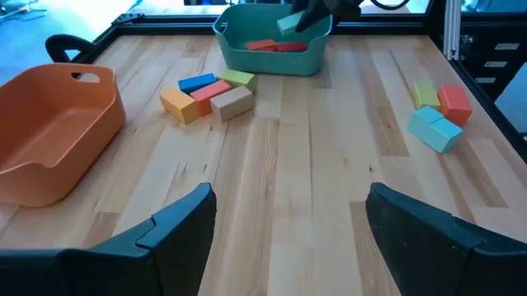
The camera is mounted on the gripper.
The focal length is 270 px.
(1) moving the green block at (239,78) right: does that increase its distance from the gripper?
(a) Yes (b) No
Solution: (b)
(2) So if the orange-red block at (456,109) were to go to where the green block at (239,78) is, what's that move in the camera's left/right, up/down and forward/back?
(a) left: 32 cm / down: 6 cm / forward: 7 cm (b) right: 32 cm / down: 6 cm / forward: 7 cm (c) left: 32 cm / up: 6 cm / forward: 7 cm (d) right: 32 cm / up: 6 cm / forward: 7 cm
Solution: (c)
